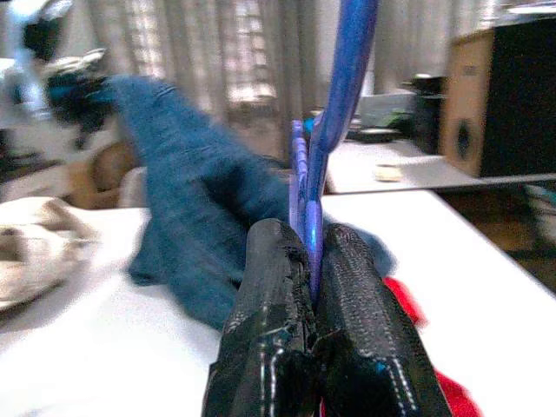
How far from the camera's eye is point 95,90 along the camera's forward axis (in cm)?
39.6

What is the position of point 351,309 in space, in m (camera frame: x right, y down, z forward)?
(0.013, 0.018, 0.062)

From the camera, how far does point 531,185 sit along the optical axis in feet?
2.899

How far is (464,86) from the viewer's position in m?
0.898

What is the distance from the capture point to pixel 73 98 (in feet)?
1.287

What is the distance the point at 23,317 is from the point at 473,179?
0.952m

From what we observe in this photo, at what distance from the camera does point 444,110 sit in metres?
1.057

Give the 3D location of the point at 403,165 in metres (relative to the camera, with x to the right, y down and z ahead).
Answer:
(0.370, -0.121, 1.026)

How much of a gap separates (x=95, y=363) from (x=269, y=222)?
1.304 feet

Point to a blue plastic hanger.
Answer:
(334,114)

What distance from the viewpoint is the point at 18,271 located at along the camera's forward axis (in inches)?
19.86

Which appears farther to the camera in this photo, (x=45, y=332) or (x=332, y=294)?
(x=45, y=332)

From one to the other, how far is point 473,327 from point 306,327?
1.332ft

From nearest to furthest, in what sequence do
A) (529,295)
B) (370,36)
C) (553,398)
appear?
(370,36), (553,398), (529,295)

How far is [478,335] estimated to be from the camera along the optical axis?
0.375m

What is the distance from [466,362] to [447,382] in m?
0.041

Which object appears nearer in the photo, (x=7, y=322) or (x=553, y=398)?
(x=553, y=398)

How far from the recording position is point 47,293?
52.7 cm
